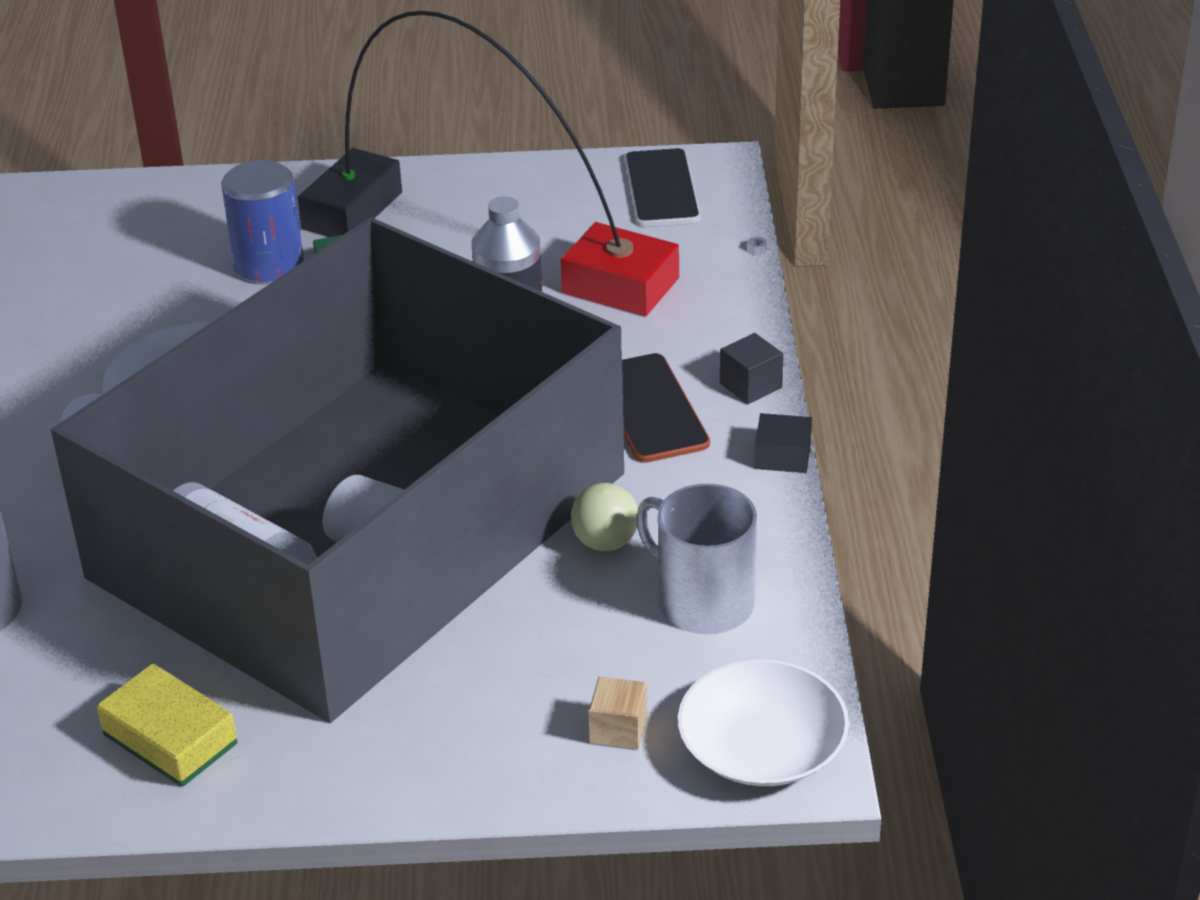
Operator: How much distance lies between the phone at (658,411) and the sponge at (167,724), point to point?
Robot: 0.59 metres.
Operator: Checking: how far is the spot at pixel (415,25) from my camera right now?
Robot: 4.66 metres.
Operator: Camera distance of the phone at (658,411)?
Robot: 2.17 metres.
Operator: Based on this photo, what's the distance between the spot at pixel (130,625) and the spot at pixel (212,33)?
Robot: 2.89 metres.
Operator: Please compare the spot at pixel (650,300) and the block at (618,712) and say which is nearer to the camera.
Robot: The block at (618,712).
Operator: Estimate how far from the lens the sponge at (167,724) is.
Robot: 1.83 metres.
